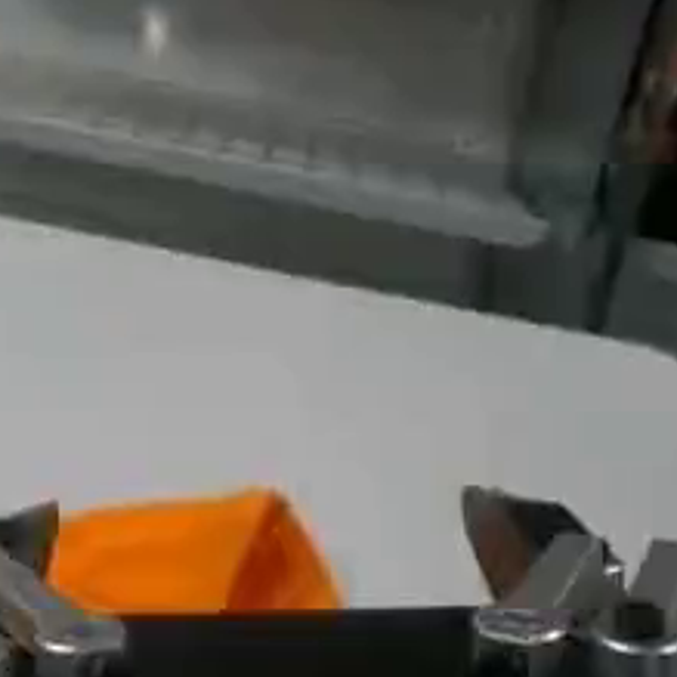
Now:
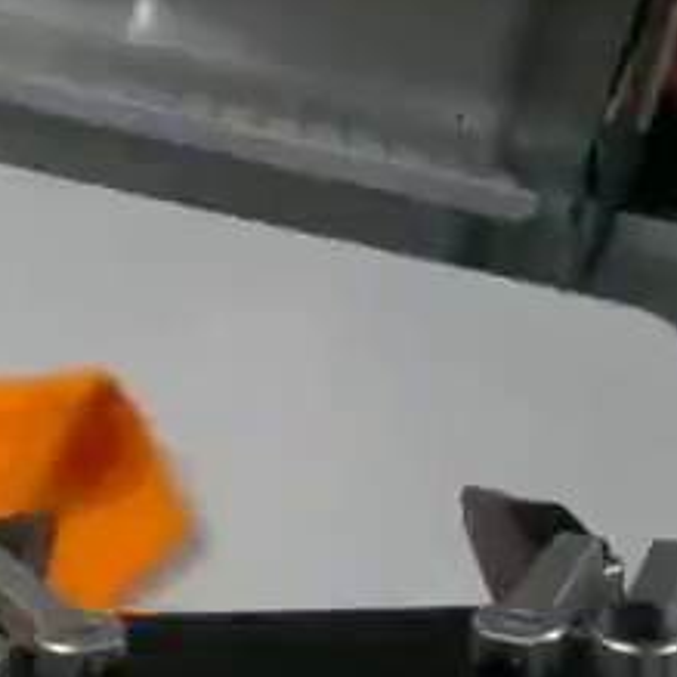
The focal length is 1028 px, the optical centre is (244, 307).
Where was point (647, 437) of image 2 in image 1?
[660, 481]
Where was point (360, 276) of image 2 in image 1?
[369, 321]
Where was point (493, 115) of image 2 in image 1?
[500, 143]
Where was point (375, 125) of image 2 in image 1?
[383, 156]
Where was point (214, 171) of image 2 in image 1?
[225, 205]
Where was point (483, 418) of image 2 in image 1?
[495, 467]
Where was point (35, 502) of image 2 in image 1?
hidden
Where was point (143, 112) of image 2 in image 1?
[152, 151]
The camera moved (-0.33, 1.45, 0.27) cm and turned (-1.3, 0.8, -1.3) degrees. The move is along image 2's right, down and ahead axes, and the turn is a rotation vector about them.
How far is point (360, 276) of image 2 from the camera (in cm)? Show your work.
In image 1: (369, 321)
Lens distortion: small
With the camera's turn undone = (369, 321) rotated by (1.3, -0.8, 1.3) degrees = (354, 300)
Parallax in y = 300 - 276 = 24 px
Pixels from centre = 300 - 307 = -7 px
Depth = (focal length * move down - pixels from centre * move ahead) / parallax = (1028 * 1.45 - (-7) * 0.27) / 24 = (1490.6 - (-1.89)) / 24 = 1492.49 / 24 = 62.2 cm
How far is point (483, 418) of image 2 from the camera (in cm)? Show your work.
In image 1: (495, 467)
Lens distortion: small
With the camera's turn undone = (495, 467) rotated by (1.3, -0.8, 1.3) degrees = (476, 448)
Parallax in y = 448 - 418 = 30 px
Pixels from centre = 448 - 307 = 141 px
Depth = (focal length * move down - pixels from centre * move ahead) / parallax = (1028 * 1.45 - 141 * 0.27) / 30 = (1490.6 - 38.07) / 30 = 1452.53 / 30 = 48.4 cm
